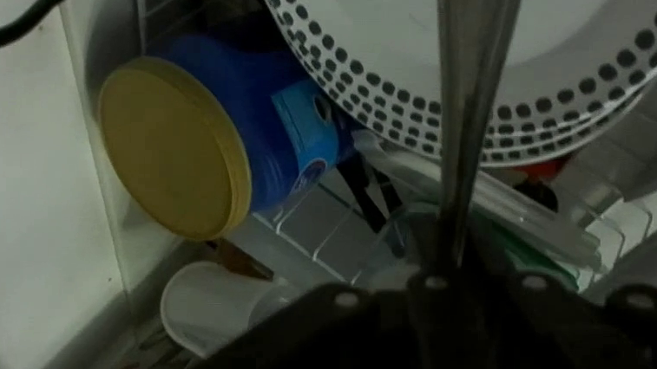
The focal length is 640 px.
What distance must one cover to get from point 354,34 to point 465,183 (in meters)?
0.261

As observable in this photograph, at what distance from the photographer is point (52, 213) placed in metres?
0.629

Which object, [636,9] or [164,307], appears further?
[164,307]

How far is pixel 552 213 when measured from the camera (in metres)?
0.449

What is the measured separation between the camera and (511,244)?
0.496 meters

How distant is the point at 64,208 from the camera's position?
2.100ft

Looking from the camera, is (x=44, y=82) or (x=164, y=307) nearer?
(x=44, y=82)

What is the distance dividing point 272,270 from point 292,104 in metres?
0.273

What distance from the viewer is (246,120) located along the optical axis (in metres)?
0.449

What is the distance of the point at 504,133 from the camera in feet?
1.184

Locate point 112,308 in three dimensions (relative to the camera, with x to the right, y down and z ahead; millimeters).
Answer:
(-299, 172, 880)

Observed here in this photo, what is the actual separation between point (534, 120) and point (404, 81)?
0.277ft

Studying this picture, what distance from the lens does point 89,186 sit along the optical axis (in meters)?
0.649

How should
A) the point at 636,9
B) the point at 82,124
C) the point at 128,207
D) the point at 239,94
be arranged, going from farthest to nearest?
the point at 128,207
the point at 82,124
the point at 239,94
the point at 636,9

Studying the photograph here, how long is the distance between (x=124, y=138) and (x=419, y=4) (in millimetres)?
264

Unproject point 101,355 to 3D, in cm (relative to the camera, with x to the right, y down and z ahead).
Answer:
(-34.2, 25.8, 95.7)

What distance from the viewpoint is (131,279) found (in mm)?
858
